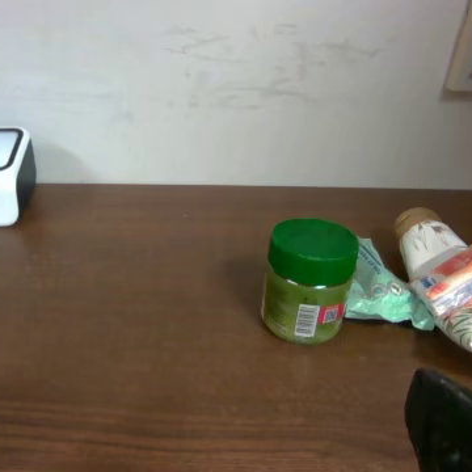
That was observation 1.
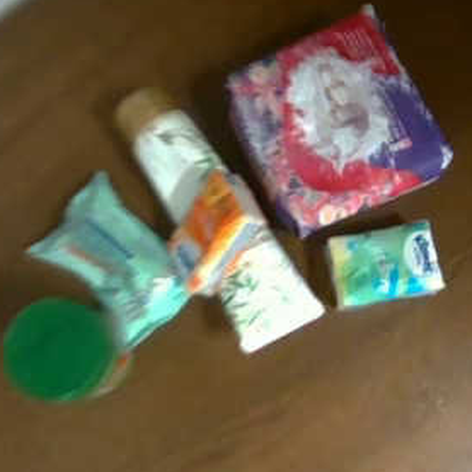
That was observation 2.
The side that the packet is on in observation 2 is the left.
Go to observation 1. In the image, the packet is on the right.
